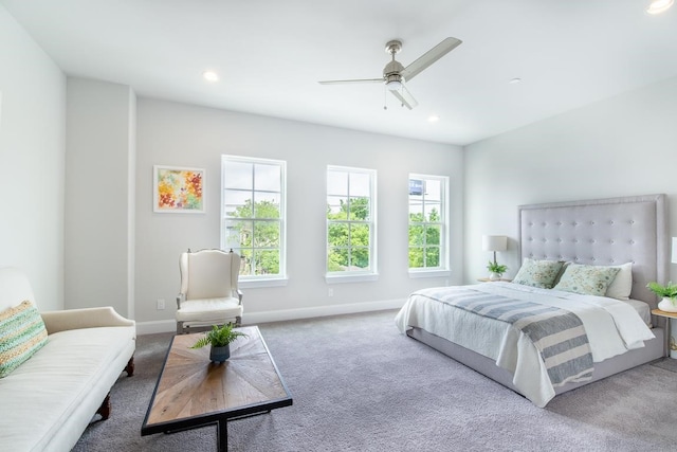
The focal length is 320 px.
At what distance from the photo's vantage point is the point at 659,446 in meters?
1.86

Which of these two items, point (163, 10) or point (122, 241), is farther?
point (122, 241)

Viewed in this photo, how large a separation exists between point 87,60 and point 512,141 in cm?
540

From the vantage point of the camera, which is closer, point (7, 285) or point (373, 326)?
point (7, 285)

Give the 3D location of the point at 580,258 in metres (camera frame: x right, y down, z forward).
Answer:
(2.99, 0.41, 3.91)

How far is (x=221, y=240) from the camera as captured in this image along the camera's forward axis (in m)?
4.19

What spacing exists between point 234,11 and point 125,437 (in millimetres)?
2930

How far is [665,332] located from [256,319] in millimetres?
4532

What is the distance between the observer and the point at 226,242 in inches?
168

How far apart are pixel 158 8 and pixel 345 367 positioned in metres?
3.26

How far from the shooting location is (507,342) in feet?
8.21

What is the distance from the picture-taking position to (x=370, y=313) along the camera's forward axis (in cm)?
482

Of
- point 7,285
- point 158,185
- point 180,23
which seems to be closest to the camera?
point 7,285

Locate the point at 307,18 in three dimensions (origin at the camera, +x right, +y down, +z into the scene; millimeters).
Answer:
(-234, -1557, 2377)

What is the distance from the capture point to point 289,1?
2.20 meters

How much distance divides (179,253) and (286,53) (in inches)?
105

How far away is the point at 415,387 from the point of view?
2.56m

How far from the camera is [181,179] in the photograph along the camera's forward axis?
397 centimetres

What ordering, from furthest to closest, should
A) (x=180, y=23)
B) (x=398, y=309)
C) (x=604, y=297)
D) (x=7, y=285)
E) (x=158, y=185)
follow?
(x=398, y=309) > (x=158, y=185) > (x=604, y=297) > (x=180, y=23) > (x=7, y=285)

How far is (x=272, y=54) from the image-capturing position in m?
2.87

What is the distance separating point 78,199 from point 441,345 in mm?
4085

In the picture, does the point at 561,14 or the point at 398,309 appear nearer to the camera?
the point at 561,14

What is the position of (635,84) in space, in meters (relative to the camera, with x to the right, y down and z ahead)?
(3.15, -1.50, 3.36)
